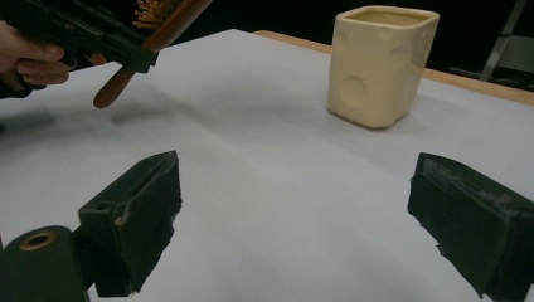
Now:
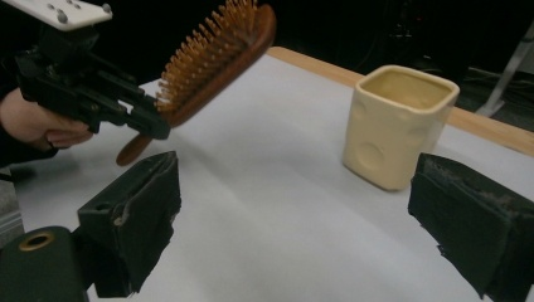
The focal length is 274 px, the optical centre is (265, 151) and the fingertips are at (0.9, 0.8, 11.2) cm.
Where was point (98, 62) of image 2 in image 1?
out of view
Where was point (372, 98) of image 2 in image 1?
[352, 24]
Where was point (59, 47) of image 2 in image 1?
out of view
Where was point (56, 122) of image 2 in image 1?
[27, 49]
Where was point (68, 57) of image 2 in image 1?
out of view
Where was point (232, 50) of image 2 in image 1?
out of view
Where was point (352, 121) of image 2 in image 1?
[334, 58]
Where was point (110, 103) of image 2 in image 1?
[86, 27]
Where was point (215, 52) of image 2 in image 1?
out of view
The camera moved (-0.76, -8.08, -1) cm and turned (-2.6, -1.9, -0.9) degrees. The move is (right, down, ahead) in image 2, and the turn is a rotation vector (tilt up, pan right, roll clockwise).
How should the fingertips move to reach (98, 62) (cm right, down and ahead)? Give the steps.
Match in image 1: out of view, so can't triangulate
Estimated depth: about 27.1 cm
Right of the camera: about -16.7 cm
Down from the camera: about -8.9 cm
Offset = (right, down, depth) - fingertips = (-16.7, -8.9, 27.1) - (0.9, 0.8, 11.2) = (-17.6, -9.7, 15.9) cm
If I closed now, would that point be between the fingertips? no
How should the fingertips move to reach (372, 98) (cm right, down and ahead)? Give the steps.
Match in image 1: (352, 24)
Lens distortion: small
Corrected for the turn = (352, 24) rotated by (2.6, 1.9, 0.9) degrees = (366, 9)
Disparity in y = 9 - 98 = -89 px
Pixels from centre = 9 - 151 = -142 px
Depth = (focal length * move down - pixels from centre * move ahead) / disparity = (274 * (-8.08) - (-142) * (-1)) / (-89) = (-2213.92 - 142) / (-89) = -2355.92 / (-89) = 26.5 cm
Right of the camera = (x - centre x) * depth / focal length = (372 - 265) * 26.5 / 274 = 10.3 cm
Down from the camera = (y - centre y) * depth / focal length = (98 - 151) * 26.5 / 274 = -5.1 cm
Offset = (right, down, depth) - fingertips = (10.3, -5.1, 26.5) - (0.9, 0.8, 11.2) = (9.4, -5.9, 15.3) cm
If I closed now, would that point be between the fingertips? no
